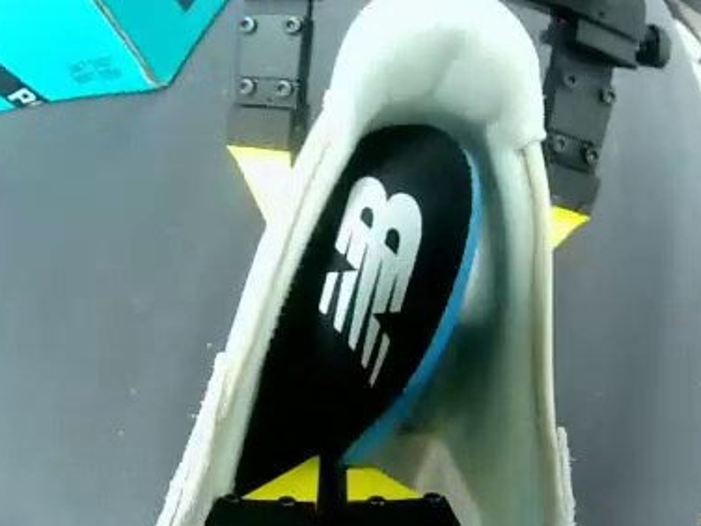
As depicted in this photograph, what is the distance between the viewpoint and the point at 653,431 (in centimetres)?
13.9

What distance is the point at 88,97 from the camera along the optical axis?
0.226 metres

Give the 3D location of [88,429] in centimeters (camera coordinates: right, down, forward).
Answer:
(-13.5, 8.2, 15.6)

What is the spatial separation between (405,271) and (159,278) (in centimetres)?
12.7

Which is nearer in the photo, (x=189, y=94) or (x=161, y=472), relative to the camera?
(x=161, y=472)

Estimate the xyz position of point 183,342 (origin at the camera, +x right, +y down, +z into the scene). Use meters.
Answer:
(-0.077, 0.035, 0.167)

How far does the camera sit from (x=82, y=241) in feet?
0.619

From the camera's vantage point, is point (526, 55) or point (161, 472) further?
point (161, 472)

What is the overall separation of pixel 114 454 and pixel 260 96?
0.570 feet

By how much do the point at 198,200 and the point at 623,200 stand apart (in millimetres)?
225

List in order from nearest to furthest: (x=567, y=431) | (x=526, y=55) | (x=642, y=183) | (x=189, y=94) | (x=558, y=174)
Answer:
(x=526, y=55), (x=558, y=174), (x=567, y=431), (x=642, y=183), (x=189, y=94)

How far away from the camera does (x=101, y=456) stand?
5.96 inches

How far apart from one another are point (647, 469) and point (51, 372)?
0.321 m

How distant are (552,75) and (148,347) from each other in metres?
0.197

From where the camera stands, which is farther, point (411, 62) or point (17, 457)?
point (17, 457)

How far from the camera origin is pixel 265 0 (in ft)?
0.321

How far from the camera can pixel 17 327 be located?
0.578ft

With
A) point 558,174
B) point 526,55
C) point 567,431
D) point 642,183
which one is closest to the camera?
point 526,55

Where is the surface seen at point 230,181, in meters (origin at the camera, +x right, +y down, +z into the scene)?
(-0.060, -0.042, 0.191)

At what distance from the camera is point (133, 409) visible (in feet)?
0.520

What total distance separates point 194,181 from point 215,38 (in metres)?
0.120

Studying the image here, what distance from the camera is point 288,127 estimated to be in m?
0.111

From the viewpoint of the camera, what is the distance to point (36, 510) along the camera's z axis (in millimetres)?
141
